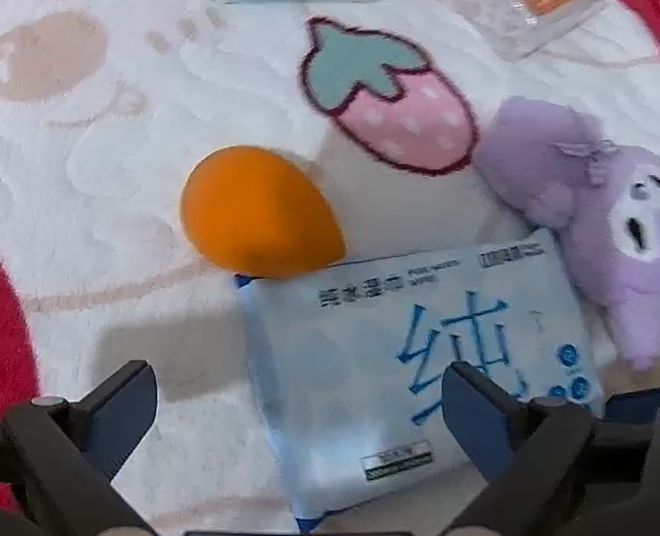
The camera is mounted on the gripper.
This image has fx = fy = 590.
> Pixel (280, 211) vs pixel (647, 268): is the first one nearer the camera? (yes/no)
yes
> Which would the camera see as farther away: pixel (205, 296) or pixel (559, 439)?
pixel (205, 296)
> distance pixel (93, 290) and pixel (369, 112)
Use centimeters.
roughly 12.3 cm
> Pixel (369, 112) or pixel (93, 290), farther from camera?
pixel (369, 112)
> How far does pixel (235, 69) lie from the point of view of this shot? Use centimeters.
roughly 21.4 cm
